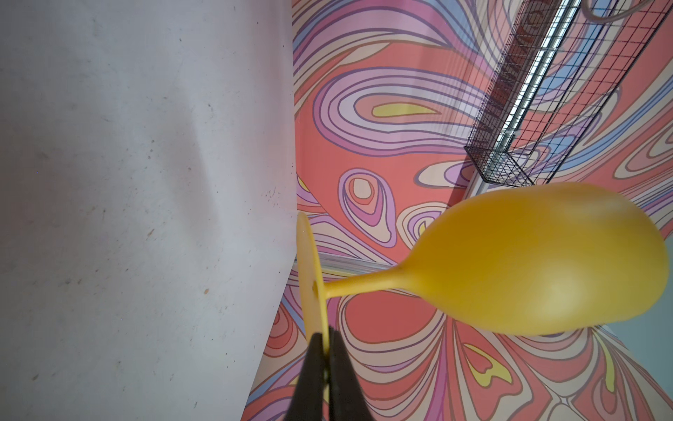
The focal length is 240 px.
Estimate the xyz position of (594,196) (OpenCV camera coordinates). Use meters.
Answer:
(0.143, -0.007, 0.124)

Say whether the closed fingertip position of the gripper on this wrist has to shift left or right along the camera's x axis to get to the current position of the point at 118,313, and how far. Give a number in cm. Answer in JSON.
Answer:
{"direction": "left", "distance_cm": 14.1}

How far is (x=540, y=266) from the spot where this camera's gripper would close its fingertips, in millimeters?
104

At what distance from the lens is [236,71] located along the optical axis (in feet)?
0.887

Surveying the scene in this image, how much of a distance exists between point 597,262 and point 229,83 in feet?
1.035

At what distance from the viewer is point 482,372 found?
56.6 cm

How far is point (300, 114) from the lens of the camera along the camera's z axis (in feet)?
1.845

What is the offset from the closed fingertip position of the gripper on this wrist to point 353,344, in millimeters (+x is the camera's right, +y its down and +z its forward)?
(81, 270, 510)

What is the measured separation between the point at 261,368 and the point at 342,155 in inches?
20.54

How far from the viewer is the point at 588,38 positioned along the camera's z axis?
0.420m

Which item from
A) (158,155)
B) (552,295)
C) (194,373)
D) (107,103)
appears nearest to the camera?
(552,295)

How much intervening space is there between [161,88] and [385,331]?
0.667 m

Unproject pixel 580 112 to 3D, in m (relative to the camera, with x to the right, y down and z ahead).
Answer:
(0.528, -0.188, 0.483)

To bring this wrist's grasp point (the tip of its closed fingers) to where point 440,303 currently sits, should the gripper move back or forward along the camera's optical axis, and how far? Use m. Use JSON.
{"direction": "forward", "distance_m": 0.028}

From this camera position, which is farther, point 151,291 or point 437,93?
point 437,93

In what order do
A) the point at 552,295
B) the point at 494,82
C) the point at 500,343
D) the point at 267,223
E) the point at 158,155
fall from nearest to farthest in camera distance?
the point at 552,295
the point at 158,155
the point at 267,223
the point at 494,82
the point at 500,343

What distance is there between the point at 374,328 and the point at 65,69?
2.270ft

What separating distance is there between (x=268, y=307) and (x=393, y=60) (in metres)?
0.549

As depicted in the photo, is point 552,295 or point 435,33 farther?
point 435,33

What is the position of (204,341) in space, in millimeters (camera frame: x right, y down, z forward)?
(-139, 144, 277)

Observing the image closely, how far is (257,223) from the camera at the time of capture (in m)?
0.389

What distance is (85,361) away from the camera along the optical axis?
0.145 meters

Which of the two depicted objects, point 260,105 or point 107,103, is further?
point 260,105

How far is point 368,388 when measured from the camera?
53.0 centimetres

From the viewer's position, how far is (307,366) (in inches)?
2.88

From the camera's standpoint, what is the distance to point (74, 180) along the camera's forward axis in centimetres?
12.8

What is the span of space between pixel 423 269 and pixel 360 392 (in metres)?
0.074
